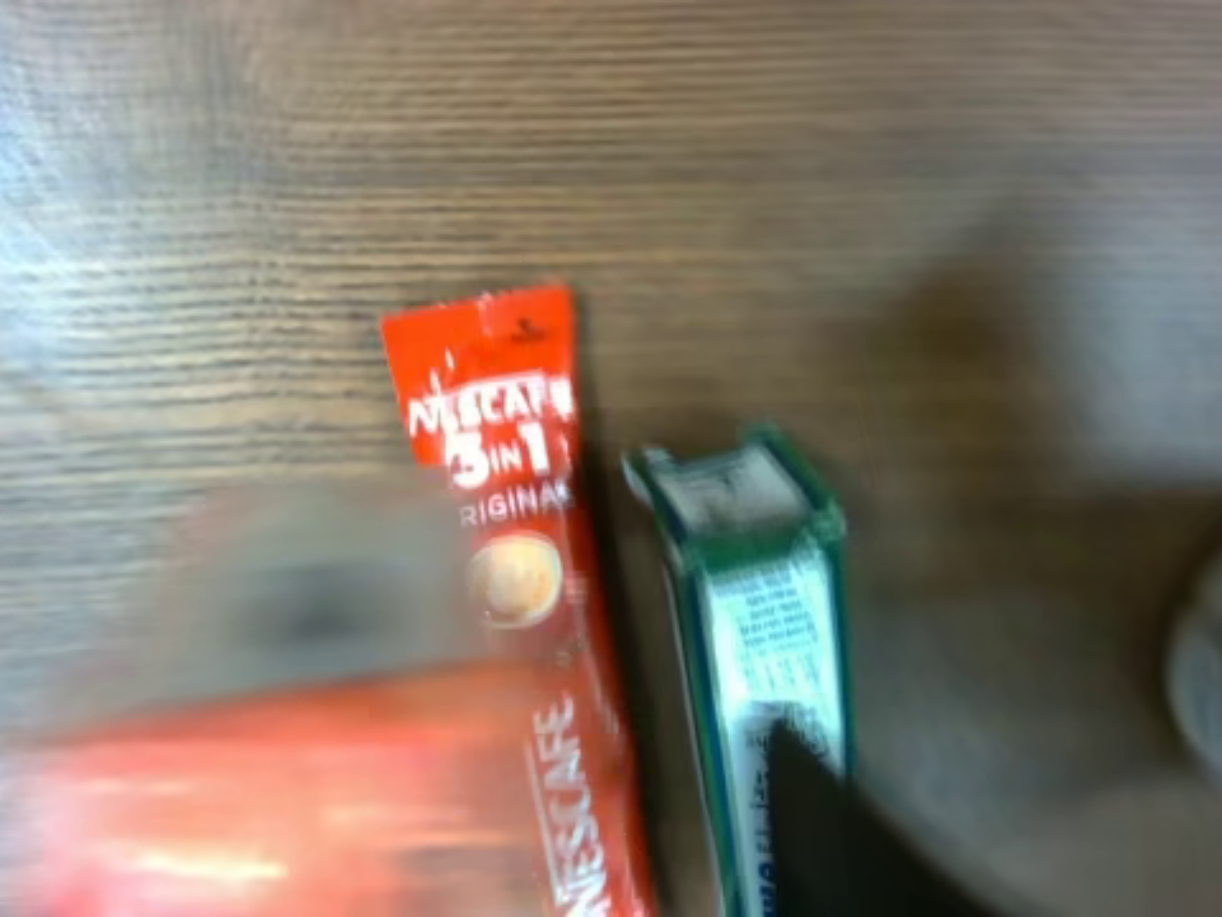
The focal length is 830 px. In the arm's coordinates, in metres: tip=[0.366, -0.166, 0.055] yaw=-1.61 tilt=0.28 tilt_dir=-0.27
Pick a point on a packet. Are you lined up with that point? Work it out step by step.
Packet: at (749, 518)
Going straight down, the gripper lands at: (507, 583)
Gap right in the image: about 0.038 m
Gap up in the image: about 0.018 m
Image right, in the arm's axes = (cos(yaw), sin(yaw)) = (cos(-1.61), sin(-1.61)) = (-0.039, -0.999)
Image up, in the arm's axes = (-sin(yaw), cos(yaw)) = (0.999, -0.039)
Move = gap right * image right + gap up * image up = 0.038 * (-0.039, -0.999) + 0.018 * (0.999, -0.039) = (0.016, -0.039) m
Target = tip + move = (0.366, -0.166) + (0.016, -0.039) = (0.382, -0.205) m
Length of the move = sqrt(0.016^2 + (-0.039)^2) = 0.042 m
Lined up (within 0.02 m)? 0.042 >= 0.02, so no
